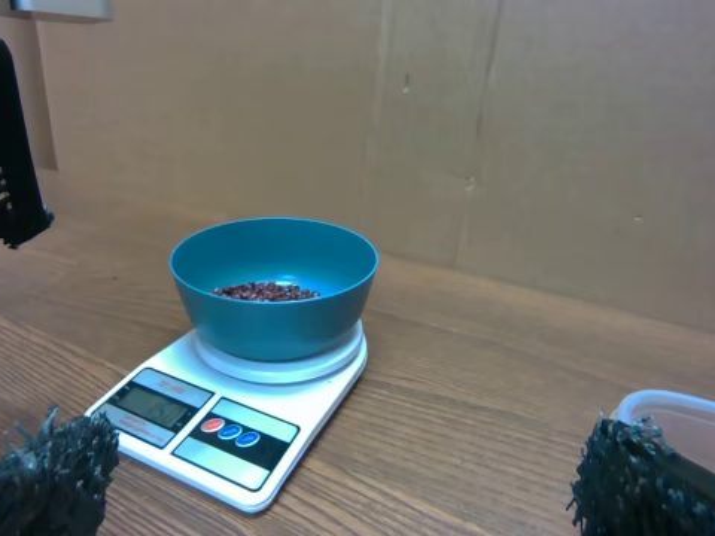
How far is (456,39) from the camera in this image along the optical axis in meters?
0.559

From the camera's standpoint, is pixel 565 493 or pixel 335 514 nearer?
pixel 335 514

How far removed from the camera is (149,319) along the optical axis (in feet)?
1.582

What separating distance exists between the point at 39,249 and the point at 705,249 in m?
0.791

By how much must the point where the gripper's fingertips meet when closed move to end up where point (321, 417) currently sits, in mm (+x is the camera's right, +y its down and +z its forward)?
(-25, 72, 250)

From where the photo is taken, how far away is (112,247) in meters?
0.637

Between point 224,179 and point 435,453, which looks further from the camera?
point 224,179

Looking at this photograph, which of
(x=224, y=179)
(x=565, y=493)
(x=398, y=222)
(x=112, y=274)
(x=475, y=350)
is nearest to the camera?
(x=565, y=493)

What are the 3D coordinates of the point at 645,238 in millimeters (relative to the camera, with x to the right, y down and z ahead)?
(323, -33, 540)

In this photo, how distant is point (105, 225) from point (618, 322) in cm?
70.0

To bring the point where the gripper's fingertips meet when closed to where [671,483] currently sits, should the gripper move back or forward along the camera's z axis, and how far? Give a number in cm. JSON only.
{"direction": "back", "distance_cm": 2.4}

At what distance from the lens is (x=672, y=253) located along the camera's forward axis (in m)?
0.534

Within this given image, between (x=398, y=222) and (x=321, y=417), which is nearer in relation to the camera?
(x=321, y=417)

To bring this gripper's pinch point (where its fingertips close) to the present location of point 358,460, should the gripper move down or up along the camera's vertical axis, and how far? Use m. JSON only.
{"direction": "down", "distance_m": 0.100}

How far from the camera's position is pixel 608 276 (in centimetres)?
57.1

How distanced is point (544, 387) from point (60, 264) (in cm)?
55.9

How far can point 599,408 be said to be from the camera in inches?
15.96

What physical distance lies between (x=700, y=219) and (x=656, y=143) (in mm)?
94

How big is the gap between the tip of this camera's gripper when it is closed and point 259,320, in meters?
0.243

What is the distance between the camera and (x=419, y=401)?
398mm

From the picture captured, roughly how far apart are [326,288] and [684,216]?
39.1 centimetres

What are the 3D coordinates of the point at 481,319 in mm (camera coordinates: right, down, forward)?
(136, 56, 530)

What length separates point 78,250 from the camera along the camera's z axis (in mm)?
619

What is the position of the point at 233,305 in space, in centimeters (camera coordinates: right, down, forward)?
(-8.4, 2.6, 32.4)

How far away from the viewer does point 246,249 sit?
46.3cm

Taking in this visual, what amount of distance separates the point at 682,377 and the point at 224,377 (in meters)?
0.420

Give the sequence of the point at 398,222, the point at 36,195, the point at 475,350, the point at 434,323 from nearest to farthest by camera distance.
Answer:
the point at 36,195, the point at 475,350, the point at 434,323, the point at 398,222
